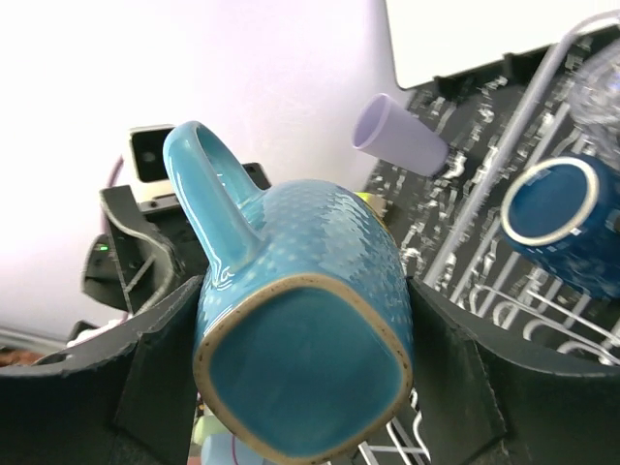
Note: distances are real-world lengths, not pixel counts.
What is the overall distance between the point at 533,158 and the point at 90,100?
676mm

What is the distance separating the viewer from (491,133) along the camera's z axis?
0.505 metres

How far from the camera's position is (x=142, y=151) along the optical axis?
0.975 feet

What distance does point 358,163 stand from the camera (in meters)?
0.790

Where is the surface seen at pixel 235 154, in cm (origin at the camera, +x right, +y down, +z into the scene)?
(-14.9, -15.7, 72.5)

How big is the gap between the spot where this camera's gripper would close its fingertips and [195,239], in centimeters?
16.6

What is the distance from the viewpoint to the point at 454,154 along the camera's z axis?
557 millimetres

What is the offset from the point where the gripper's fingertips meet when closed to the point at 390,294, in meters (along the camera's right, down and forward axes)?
(0.023, -0.004, -0.046)

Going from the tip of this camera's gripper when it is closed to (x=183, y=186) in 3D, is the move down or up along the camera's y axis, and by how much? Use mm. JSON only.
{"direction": "up", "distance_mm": 34}

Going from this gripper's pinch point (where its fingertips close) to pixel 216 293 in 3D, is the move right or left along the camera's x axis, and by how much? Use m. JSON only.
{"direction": "left", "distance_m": 0.023}

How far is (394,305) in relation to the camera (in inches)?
4.00

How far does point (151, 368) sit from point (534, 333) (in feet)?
1.208

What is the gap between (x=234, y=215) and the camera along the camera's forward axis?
0.345ft

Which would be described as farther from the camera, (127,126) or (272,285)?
(127,126)

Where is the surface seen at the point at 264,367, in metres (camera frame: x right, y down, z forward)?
(-0.012, 0.032, 0.092)

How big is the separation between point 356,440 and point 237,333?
43mm

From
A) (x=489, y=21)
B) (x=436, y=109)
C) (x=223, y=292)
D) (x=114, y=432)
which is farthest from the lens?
(x=436, y=109)

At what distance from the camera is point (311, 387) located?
94 mm

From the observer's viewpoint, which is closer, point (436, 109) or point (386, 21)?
point (436, 109)

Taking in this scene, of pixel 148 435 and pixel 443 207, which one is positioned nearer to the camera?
pixel 148 435

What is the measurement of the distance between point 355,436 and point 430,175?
0.540 meters

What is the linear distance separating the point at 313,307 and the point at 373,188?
670mm

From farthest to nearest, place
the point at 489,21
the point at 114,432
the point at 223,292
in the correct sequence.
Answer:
the point at 489,21 → the point at 223,292 → the point at 114,432

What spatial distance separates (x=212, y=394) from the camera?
0.309ft

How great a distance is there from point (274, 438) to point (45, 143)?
73.3 centimetres

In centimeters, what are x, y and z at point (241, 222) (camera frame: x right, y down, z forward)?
(-2.0, -0.4, 10.4)

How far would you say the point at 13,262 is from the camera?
0.686 meters
